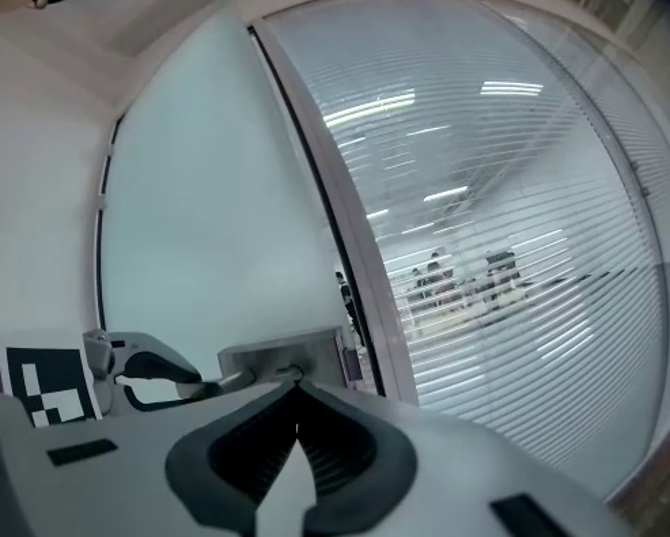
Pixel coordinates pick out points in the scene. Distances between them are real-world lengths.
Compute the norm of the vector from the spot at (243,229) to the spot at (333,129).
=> 0.303 m
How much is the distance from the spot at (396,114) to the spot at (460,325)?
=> 0.466 m
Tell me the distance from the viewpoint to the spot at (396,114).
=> 0.417 m
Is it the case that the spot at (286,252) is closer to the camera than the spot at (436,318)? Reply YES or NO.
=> NO
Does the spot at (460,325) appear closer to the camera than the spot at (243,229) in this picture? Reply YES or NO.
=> YES
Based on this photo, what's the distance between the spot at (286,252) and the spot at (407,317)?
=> 0.265 m
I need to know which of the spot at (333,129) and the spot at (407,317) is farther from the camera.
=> The spot at (333,129)
